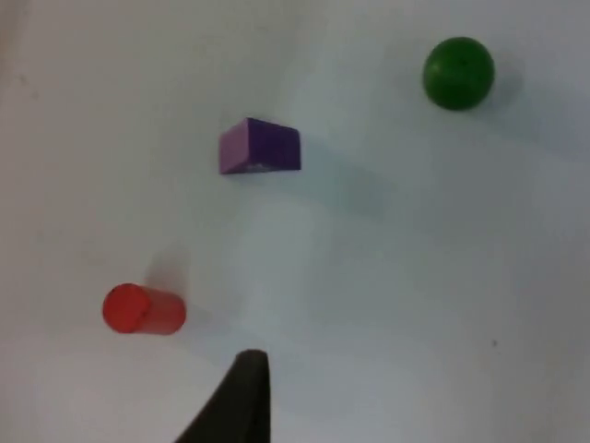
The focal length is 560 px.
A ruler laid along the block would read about 2.3 inches.
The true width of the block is 1.4 inches.
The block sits 14.5 inches from the camera.
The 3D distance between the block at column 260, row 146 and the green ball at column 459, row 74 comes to 5.2 inches.
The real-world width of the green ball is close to 1.7 inches.
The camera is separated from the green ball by 13.5 inches.
